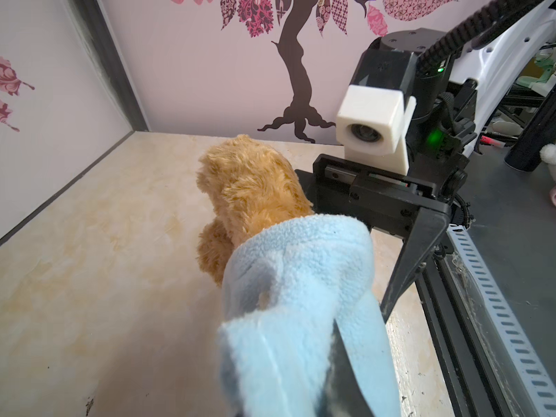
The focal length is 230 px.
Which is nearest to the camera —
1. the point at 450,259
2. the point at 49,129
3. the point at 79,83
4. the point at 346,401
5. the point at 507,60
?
the point at 346,401

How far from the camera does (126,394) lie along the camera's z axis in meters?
0.294

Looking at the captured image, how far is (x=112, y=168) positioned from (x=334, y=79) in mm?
601

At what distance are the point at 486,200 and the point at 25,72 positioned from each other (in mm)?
1010

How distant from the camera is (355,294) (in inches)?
3.64

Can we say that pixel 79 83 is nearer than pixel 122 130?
Yes

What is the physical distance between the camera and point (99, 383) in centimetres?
30.4

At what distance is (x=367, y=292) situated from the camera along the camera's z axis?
10.1cm

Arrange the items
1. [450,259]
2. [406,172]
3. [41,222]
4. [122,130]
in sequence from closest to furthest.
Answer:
[406,172] < [450,259] < [41,222] < [122,130]

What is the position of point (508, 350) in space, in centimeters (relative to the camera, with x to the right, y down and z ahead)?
(30.6, 17.7, 28.6)

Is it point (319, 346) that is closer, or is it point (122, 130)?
point (319, 346)

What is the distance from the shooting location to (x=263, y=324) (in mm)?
65

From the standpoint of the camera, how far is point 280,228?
0.333 ft

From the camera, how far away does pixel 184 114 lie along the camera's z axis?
751mm

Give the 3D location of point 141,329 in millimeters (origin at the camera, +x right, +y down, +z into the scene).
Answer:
(-181, 152, 341)

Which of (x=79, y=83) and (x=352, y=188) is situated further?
(x=79, y=83)

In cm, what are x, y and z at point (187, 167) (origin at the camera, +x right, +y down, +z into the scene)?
(-21.8, -9.7, 59.8)

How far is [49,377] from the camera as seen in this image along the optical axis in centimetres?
31.3

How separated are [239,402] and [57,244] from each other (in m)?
0.545

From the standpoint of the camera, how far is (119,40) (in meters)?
0.643

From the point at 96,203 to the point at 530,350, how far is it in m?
0.768

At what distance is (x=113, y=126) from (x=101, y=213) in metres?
0.339
